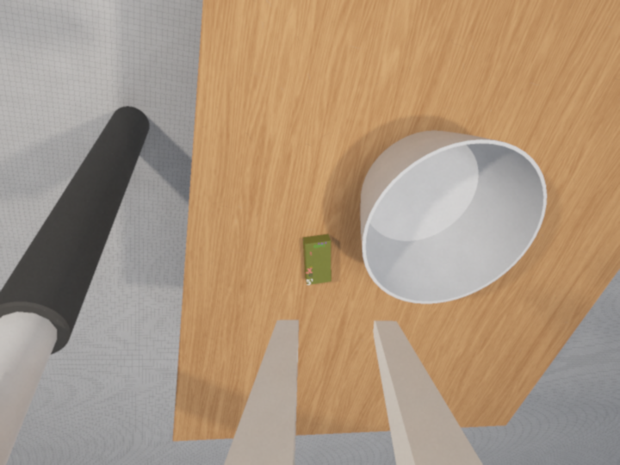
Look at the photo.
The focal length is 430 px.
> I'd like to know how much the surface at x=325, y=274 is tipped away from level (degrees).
0°.
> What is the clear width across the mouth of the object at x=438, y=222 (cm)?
18.8 cm.
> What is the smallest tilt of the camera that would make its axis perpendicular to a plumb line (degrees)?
55°.
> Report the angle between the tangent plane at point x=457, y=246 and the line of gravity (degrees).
16°.
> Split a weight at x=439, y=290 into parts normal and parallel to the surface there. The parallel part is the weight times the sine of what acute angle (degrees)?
77°.
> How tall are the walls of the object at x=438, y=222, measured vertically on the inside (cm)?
8.8 cm.
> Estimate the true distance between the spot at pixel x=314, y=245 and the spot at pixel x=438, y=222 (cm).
16.1 cm.
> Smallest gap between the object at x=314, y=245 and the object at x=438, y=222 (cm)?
4.1 cm.
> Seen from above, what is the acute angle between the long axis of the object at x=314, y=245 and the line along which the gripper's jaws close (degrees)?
87°.
